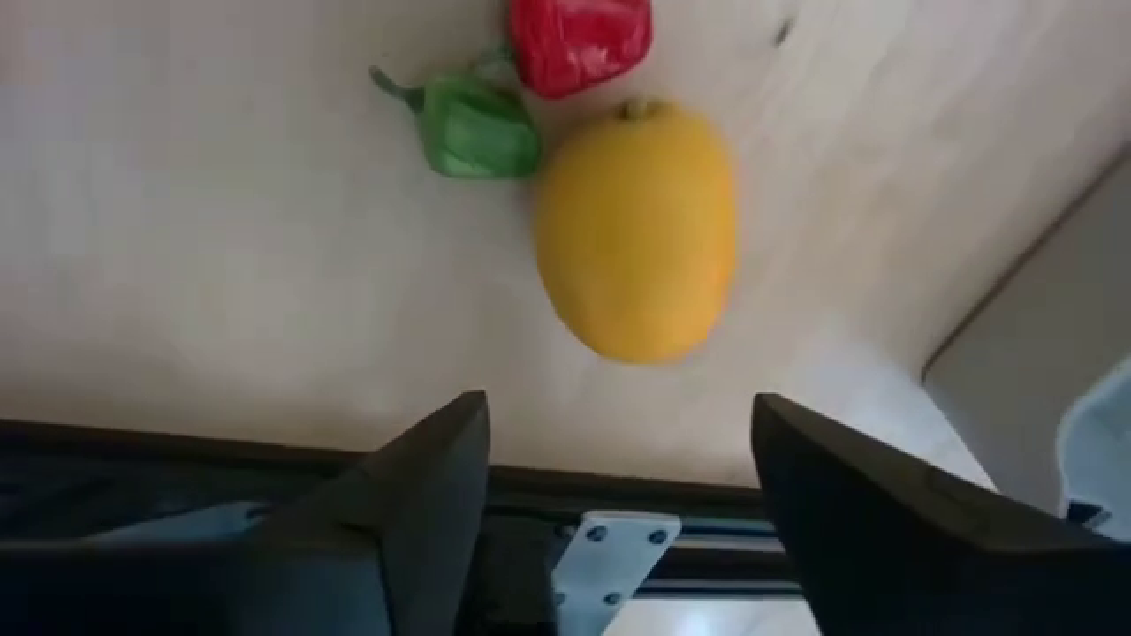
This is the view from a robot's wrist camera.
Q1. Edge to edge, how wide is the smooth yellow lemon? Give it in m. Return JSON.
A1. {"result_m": 0.051}

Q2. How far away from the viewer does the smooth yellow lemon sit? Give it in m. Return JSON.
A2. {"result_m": 0.136}

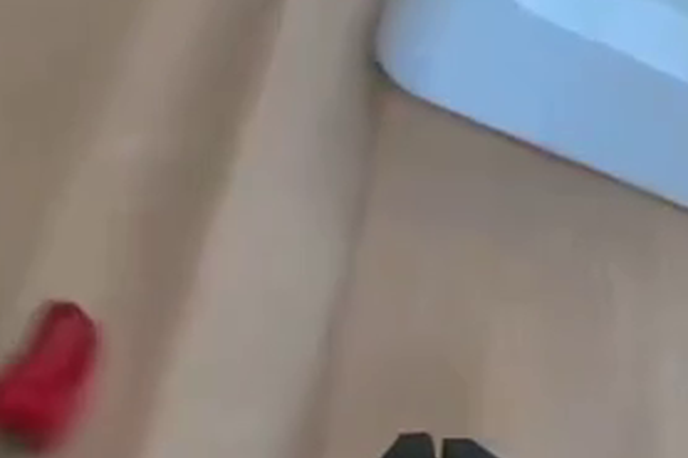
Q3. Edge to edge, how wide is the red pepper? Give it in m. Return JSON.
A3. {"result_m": 0.018}

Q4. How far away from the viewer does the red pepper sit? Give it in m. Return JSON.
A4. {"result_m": 0.190}

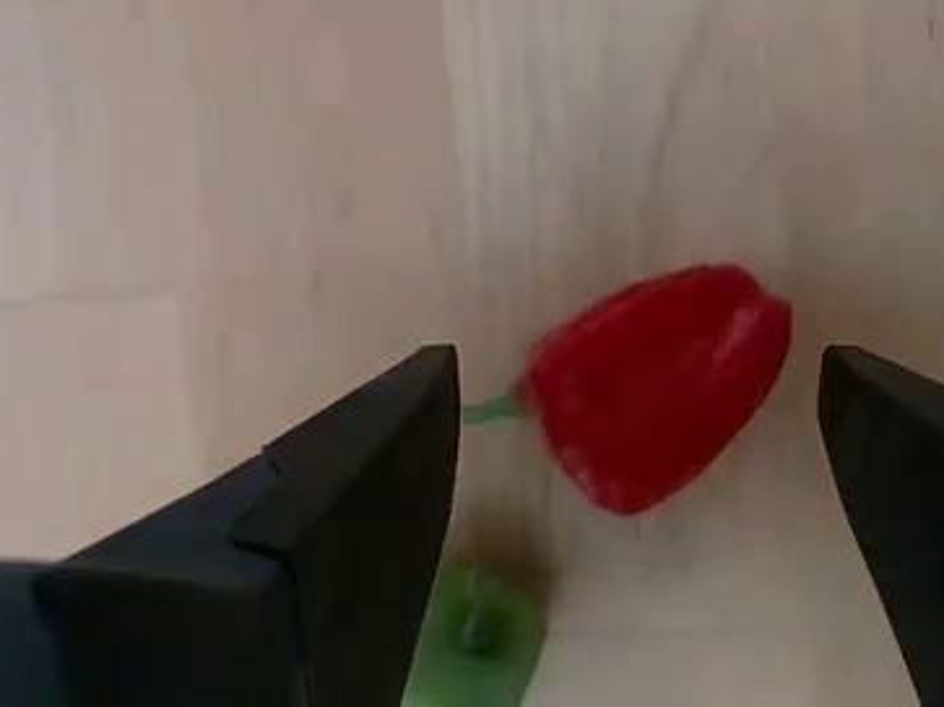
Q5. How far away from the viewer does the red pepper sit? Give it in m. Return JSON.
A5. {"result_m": 0.105}

